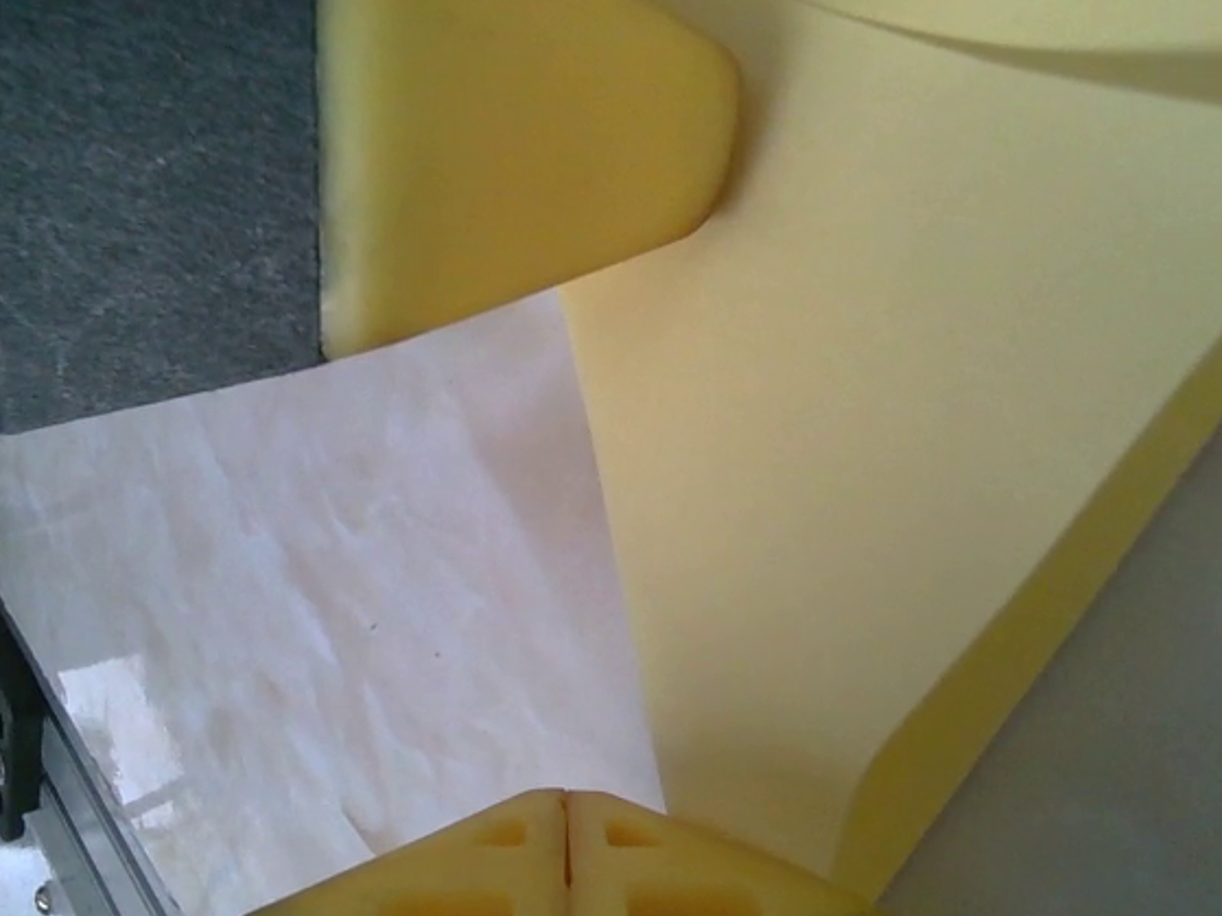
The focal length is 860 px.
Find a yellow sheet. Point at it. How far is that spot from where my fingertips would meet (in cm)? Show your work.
Where the fingertips would meet: pixel (563, 837), depth ≈ 9.3 cm
Yellow sheet: pixel (886, 431), depth ≈ 7.9 cm
Forward = object depth - fingertip depth = 7.9 - 9.3 = -1.4 cm
Right of the fingertips ≈ 3.0 cm
Down from the fingertips ≈ -4.3 cm
Distance = √(forward² + right² + down²) = √((-1.4)² + 3.0² + (-4.3)²) = 5.4 cm
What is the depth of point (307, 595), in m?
0.155
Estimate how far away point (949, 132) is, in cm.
7.2
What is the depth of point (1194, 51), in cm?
6.0
